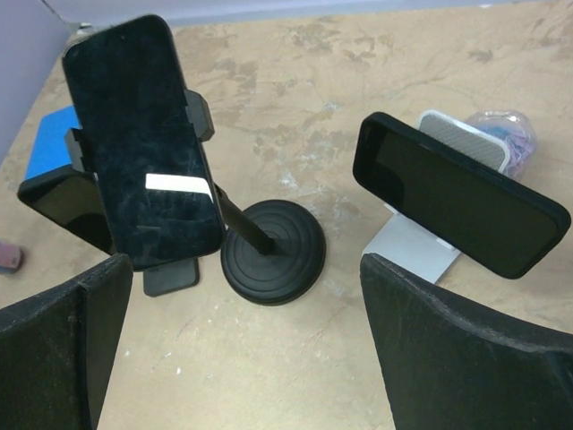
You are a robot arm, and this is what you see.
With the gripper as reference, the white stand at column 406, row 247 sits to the right.
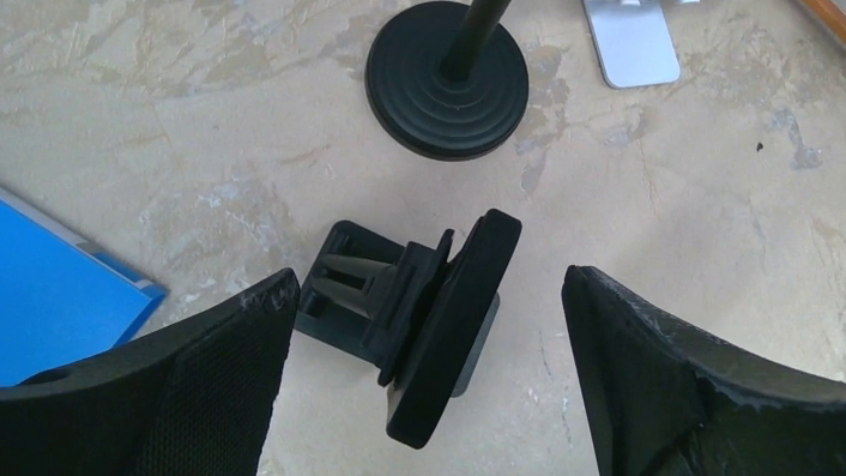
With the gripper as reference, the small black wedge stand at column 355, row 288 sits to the left.
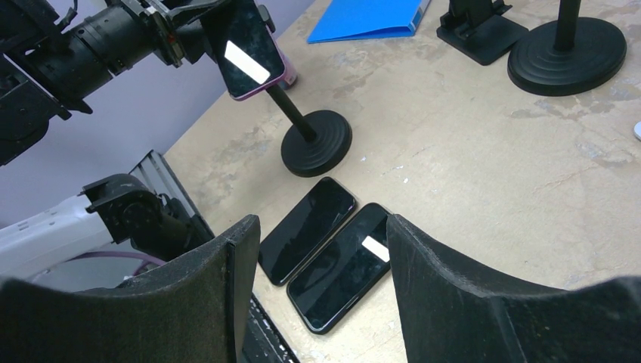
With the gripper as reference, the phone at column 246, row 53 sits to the left.
